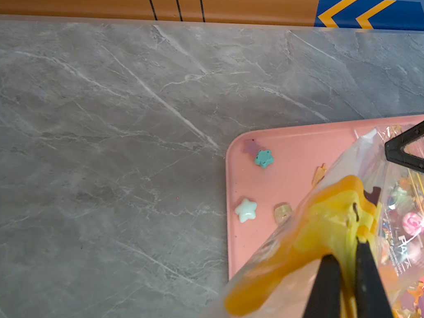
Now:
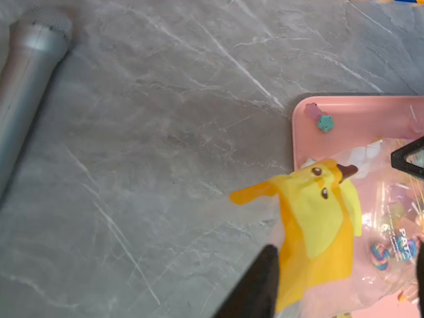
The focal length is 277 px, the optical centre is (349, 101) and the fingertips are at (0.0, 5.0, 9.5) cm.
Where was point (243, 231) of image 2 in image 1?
[167, 293]
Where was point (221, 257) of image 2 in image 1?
out of view
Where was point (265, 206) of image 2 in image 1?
[193, 259]
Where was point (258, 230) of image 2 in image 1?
[185, 290]
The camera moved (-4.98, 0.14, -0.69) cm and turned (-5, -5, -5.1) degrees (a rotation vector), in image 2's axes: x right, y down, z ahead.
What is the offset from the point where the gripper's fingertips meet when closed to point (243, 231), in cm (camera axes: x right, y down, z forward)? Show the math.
Match in image 1: (167, 293)
Lens distortion: small
Corrected for the turn = (167, 293) rotated by (5, 5, 5.1) degrees = (194, 237)
Shift in x = 194 - 243 = -49 px
Pixels from centre = 194 - 349 = -155 px
Depth = (focal length · move right - pixels from centre · move ahead) / shift = (277 · (-4.98) - (-155) · (-0.69)) / (-49) = (-1379.46 - 106.95) / (-49) = -1486.41 / (-49) = 30.3 cm
Right of the camera ≈ -11.5 cm
Down from the camera ≈ 13.3 cm
From the fingertips = (right, down, depth) - fingertips = (-11.5, 13.3, 30.3) - (0.0, 5.0, 9.5) = (-11.5, 8.3, 20.8) cm
Between the fingers? no
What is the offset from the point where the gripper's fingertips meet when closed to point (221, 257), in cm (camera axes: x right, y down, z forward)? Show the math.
Match in image 1: out of view, so can't triangulate
Depth by eye ≈ 28.5 cm
Right of the camera ≈ -13.1 cm
Down from the camera ≈ 15.0 cm
From the fingertips = (right, down, depth) - fingertips = (-13.1, 15.0, 28.5) - (0.0, 5.0, 9.5) = (-13.1, 10.0, 19.0) cm
Between the fingers? no
